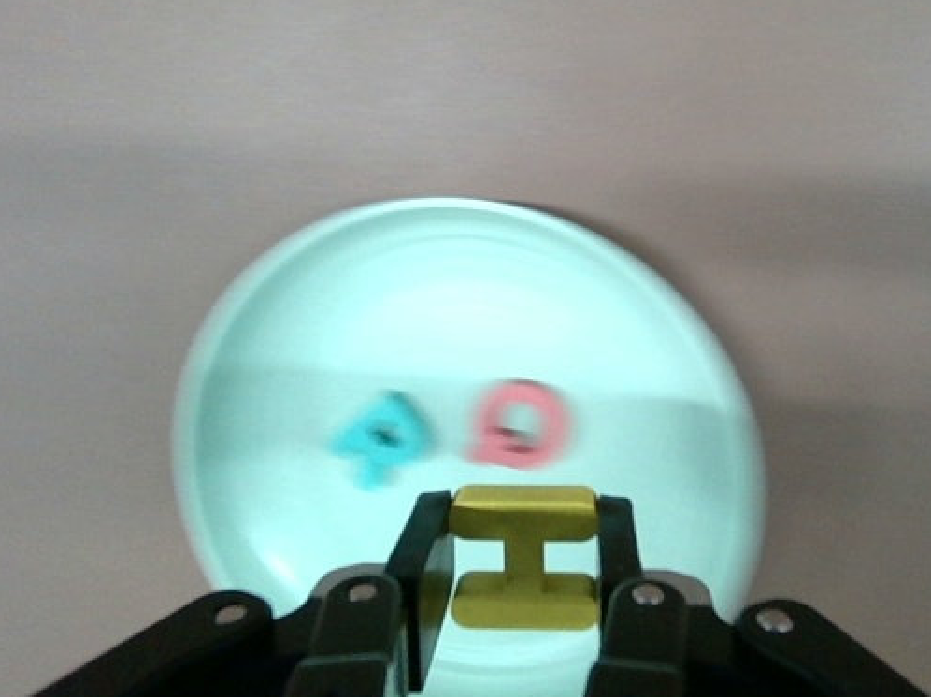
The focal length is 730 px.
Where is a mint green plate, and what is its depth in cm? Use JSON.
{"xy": [427, 299], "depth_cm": 25.8}
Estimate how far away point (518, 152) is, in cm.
25.0
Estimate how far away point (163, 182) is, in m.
0.267
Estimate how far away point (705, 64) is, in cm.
23.7
